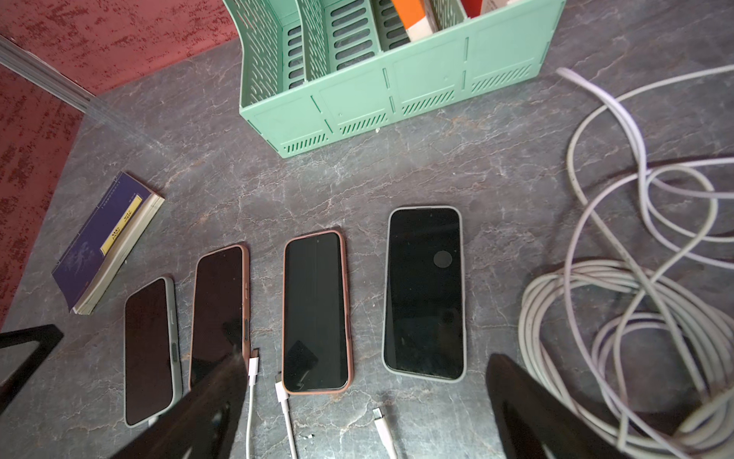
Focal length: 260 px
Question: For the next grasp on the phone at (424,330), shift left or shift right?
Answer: Should be right.

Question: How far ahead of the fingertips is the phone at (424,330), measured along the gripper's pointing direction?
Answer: I'd say 11.0 cm.

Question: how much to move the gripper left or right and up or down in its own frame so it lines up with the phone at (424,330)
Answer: The gripper should go 5.6 cm right and 9.8 cm down.

